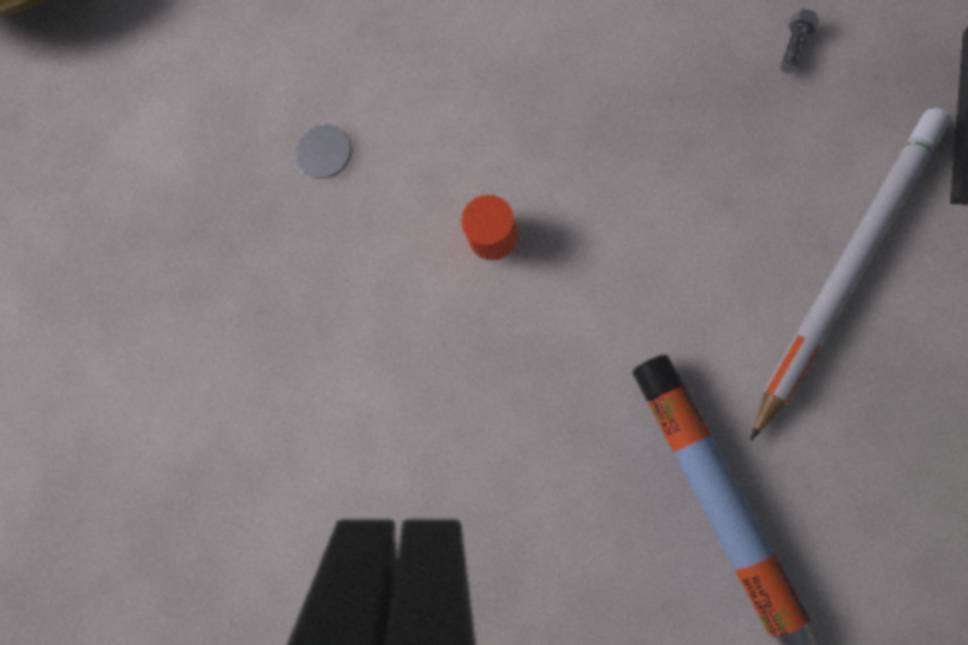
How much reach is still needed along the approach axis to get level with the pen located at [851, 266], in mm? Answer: 166
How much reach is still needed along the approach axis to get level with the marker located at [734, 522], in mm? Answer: 121
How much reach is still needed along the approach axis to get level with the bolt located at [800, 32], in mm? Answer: 220
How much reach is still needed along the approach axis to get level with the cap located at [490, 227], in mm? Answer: 185
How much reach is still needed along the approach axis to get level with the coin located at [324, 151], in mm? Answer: 234
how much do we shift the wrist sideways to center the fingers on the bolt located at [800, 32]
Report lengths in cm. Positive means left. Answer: -14.3
